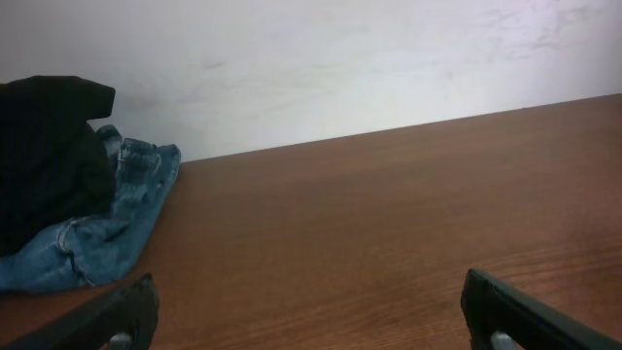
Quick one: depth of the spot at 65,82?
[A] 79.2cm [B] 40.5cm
[B]
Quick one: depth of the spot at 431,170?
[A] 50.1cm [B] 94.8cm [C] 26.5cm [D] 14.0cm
[A]
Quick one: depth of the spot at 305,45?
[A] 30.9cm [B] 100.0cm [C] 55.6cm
[C]
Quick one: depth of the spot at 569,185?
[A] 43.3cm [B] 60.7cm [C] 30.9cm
[A]
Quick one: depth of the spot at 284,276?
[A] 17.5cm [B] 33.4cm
[B]
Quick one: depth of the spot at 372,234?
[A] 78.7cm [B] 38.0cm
[B]
